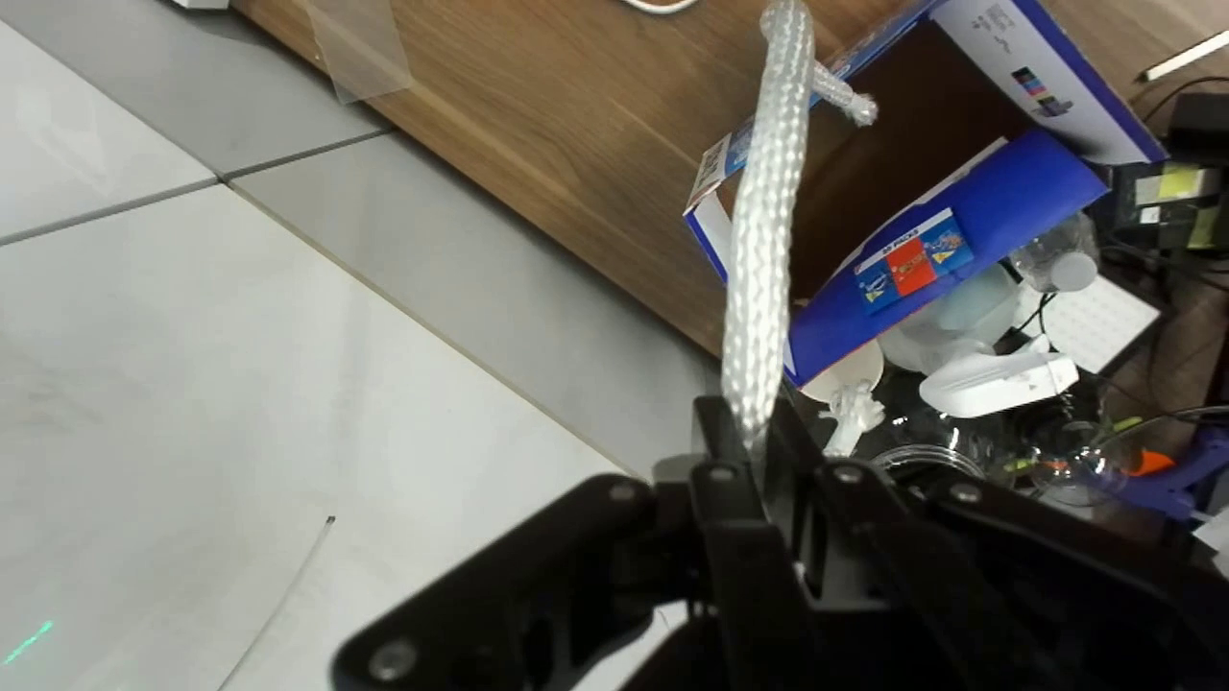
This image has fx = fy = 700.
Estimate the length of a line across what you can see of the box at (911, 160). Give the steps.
True size ~ 16.8 cm
Edges: (844, 54), (980, 270)
Apparent size = sqrt((980 - 844)**2 + (270 - 54)**2) = 255 px
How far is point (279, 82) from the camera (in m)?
0.73
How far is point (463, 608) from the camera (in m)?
0.09
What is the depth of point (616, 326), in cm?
78.5
